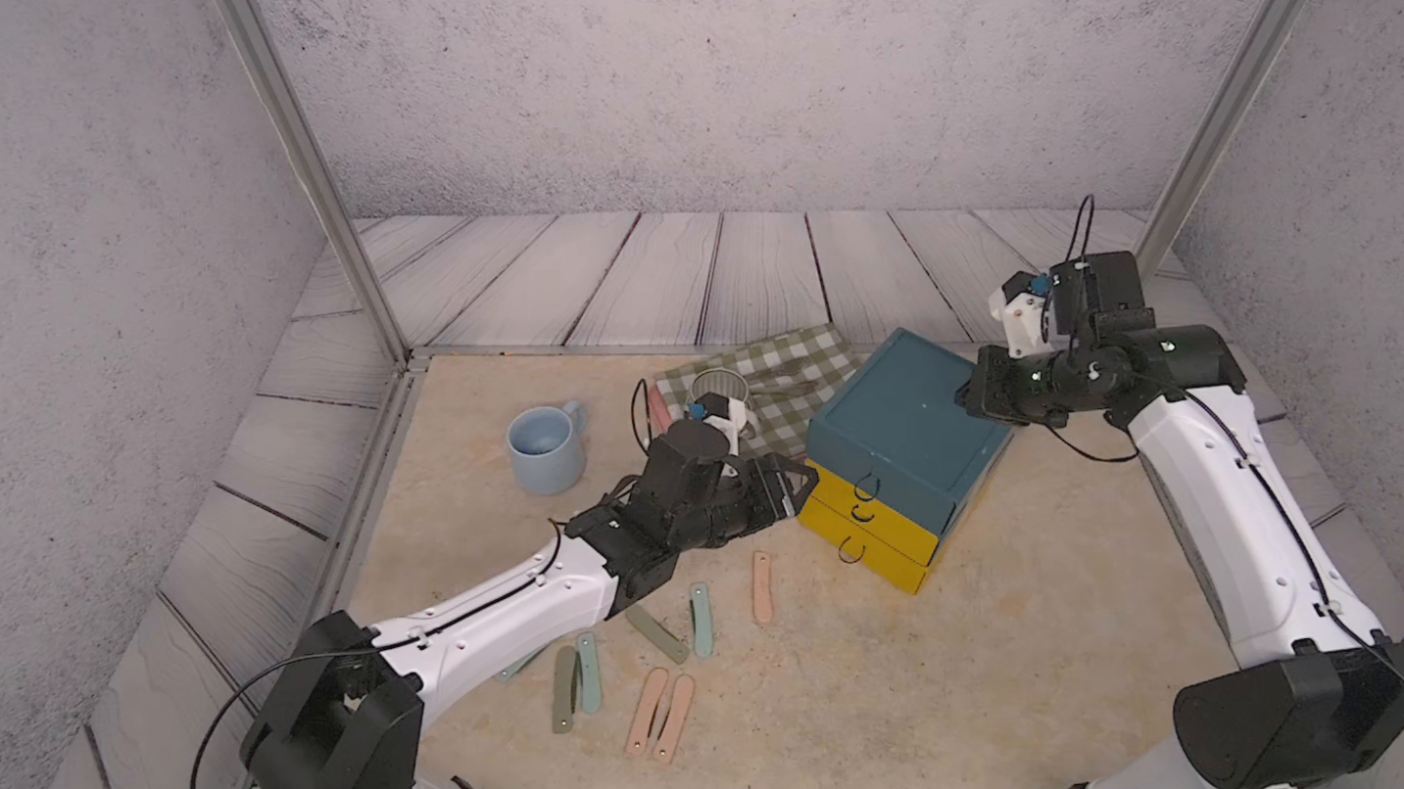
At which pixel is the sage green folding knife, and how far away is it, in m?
(567, 660), 0.892 m
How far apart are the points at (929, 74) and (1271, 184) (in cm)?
43.0
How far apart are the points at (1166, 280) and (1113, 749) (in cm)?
66.8
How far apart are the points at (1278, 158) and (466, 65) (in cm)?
98.8
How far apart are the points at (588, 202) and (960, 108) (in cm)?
52.1
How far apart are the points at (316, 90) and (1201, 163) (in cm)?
115.4
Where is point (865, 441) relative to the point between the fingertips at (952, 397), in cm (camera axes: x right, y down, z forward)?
-8.6, 4.9, 3.6
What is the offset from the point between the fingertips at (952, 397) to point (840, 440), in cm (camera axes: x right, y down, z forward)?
-11.3, 4.8, 4.1
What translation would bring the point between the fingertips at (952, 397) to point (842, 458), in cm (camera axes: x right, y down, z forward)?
-11.2, 6.7, 3.4
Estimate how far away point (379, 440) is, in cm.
117.2
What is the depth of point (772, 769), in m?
0.82
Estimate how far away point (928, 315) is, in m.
1.22
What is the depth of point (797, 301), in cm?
120.0
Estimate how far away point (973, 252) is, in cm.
113.4
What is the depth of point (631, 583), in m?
0.60
